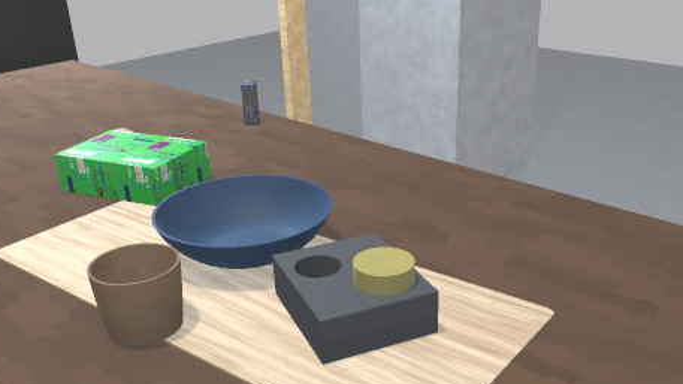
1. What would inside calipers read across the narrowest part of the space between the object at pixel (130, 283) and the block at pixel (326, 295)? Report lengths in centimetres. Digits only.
7.6
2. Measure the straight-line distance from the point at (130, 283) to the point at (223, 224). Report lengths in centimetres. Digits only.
21.0
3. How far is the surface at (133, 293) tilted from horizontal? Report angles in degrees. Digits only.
87
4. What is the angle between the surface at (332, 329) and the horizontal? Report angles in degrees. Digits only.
90
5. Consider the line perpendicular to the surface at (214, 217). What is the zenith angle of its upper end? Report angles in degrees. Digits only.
40
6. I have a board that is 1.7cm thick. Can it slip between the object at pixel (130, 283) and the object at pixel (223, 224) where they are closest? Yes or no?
yes
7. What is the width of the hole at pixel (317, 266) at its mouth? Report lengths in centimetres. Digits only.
3.8
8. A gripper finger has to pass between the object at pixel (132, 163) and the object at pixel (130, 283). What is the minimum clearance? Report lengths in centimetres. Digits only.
20.9
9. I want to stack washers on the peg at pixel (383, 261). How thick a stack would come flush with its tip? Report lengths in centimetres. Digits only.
1.6
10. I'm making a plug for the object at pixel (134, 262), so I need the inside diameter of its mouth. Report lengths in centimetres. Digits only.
6.5
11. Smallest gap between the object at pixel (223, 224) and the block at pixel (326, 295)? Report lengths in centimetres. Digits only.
1.1
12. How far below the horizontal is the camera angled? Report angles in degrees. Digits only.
22
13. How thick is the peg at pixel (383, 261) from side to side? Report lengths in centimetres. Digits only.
4.8
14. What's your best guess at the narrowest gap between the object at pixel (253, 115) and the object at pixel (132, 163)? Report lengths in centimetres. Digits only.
20.0
